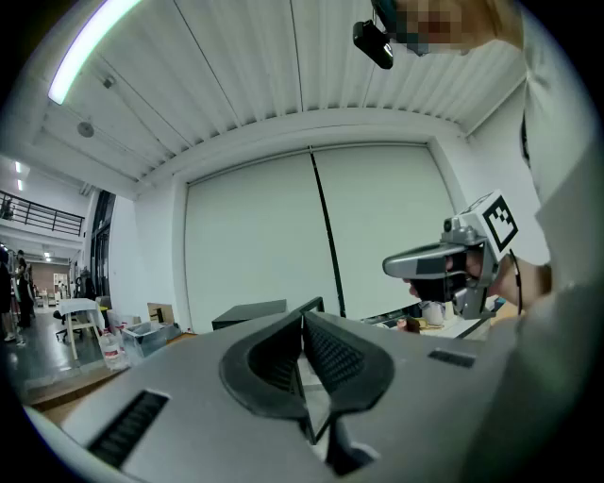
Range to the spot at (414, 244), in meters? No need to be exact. That's 1.34 meters.
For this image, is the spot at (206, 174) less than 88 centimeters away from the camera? no
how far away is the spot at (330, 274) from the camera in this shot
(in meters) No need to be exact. Maybe 1.37 meters.
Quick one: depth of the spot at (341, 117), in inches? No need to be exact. I'd estimate 53 inches.
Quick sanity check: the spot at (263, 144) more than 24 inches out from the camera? yes
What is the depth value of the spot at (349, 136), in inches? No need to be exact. That's 58 inches.
